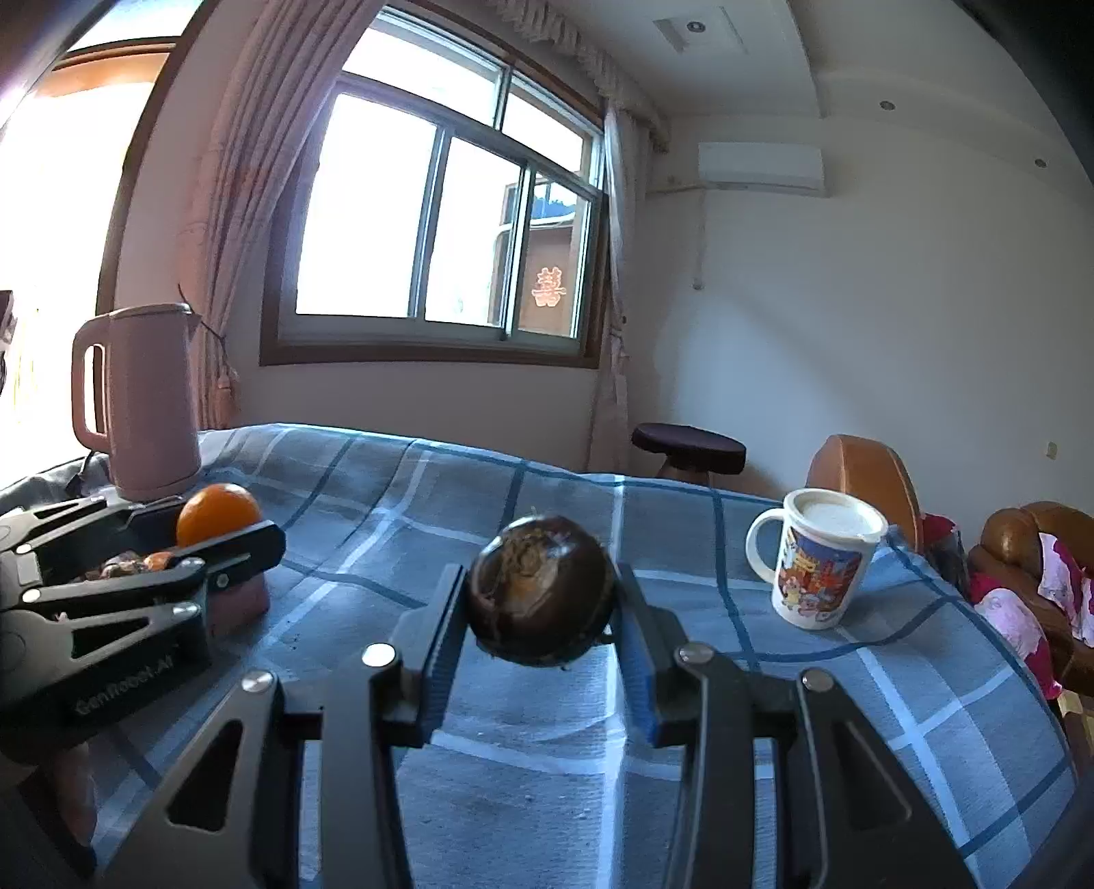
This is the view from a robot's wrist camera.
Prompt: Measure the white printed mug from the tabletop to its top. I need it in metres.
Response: 0.092m

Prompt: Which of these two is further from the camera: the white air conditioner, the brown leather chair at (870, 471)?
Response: the white air conditioner

